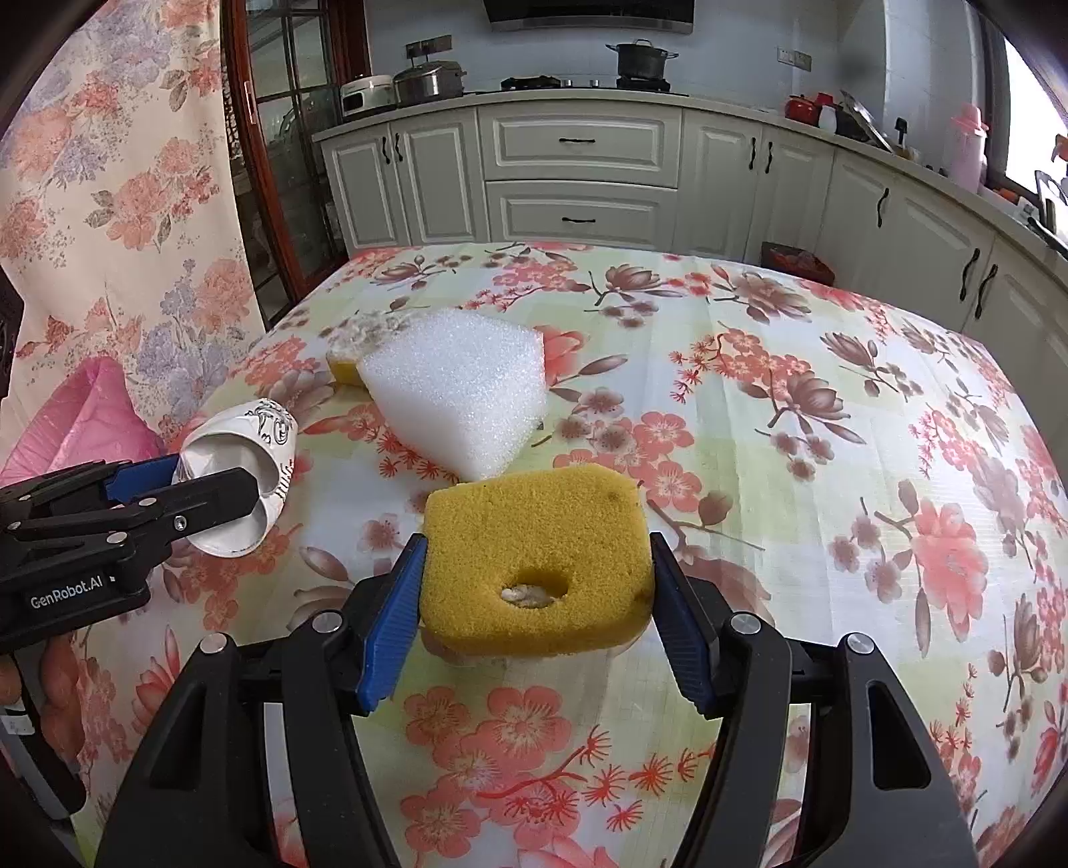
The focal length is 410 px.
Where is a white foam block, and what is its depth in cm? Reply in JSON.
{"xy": [458, 384], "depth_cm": 15.8}
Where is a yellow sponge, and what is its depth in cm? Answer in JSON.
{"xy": [565, 531], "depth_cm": 11.1}
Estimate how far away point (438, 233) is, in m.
1.559
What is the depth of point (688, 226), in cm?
130.6
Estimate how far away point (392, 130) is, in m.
1.218
